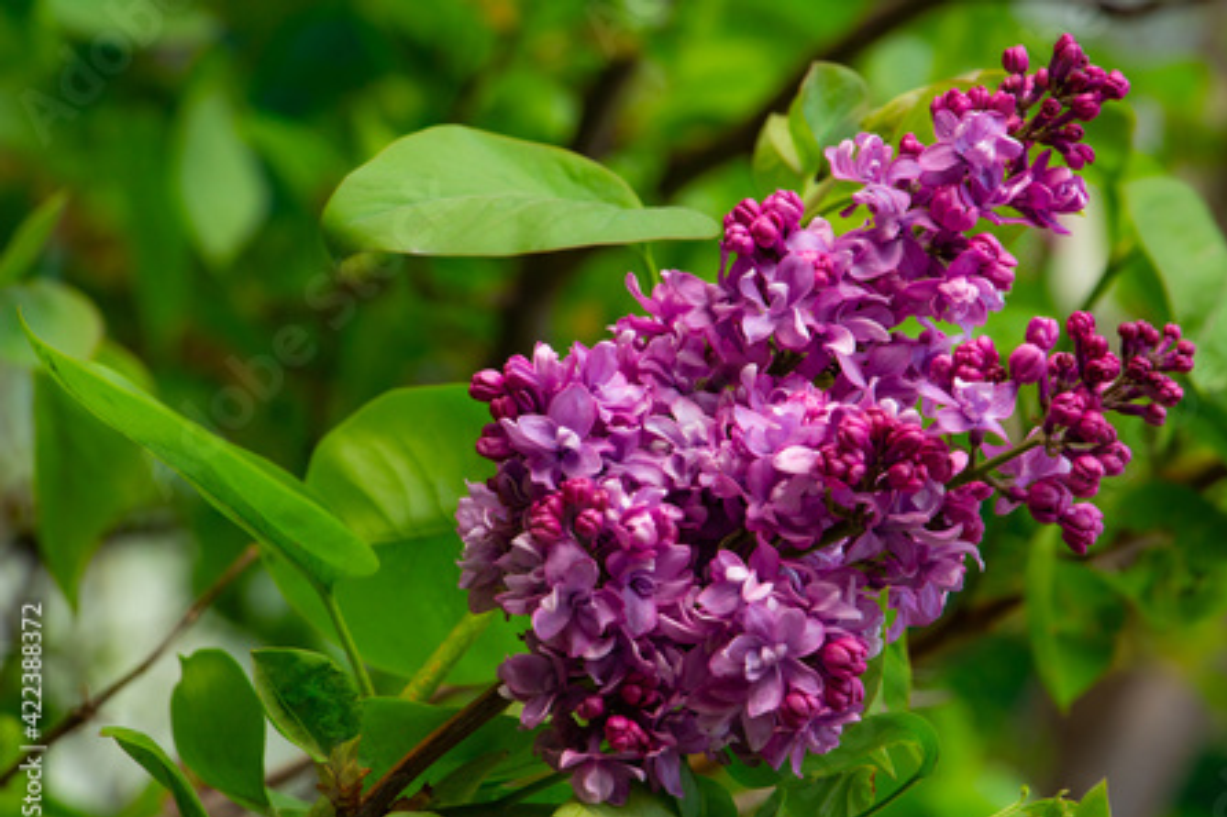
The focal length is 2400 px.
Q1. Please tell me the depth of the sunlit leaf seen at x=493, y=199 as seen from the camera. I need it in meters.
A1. 0.402 meters

